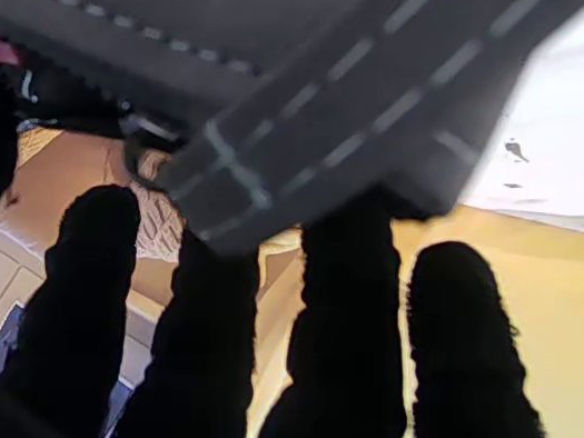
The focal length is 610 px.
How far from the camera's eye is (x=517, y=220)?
51.5cm

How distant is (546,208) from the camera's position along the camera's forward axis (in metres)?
0.471

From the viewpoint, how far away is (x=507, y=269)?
49.8 centimetres

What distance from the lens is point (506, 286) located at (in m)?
0.493

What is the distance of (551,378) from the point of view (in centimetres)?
44.9
